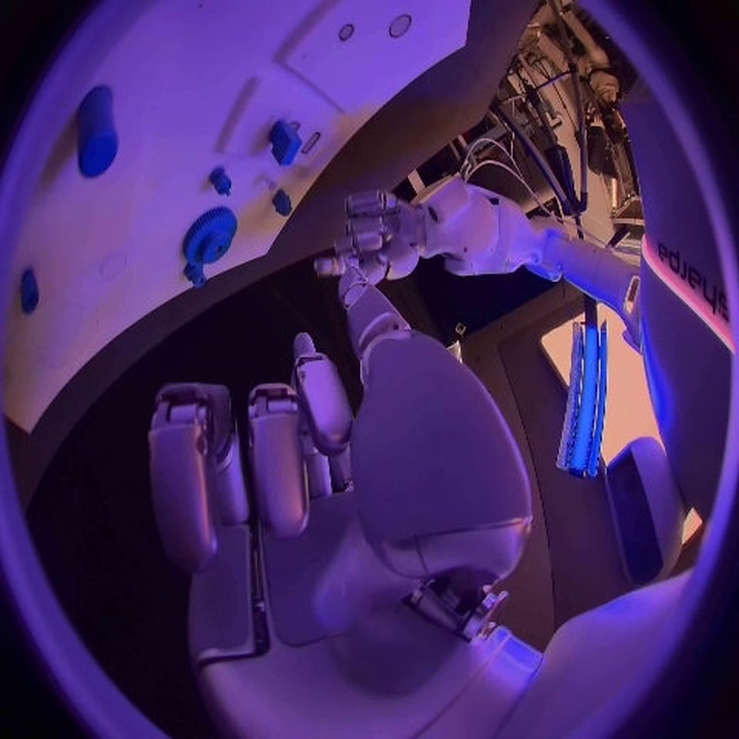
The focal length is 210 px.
additional distance the spot at (467, 157) beyond the blue gear near (208, 234)	725 millimeters
camera range to the spot at (525, 434)	1453 millimeters
lens-to-spot at (342, 156) distance	232 millimeters
